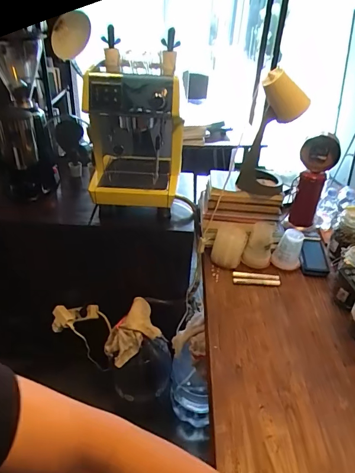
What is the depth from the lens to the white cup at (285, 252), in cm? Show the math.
Edges: (288, 228), (288, 271)
Real size across the view ≈ 13.9 cm
Apparent size = 271 - 228 = 43 px
Focal length ≈ 360 px
Distance from the camera = focal length * real size / apparent size = 360 * 13.9 / 43 = 116.4 cm
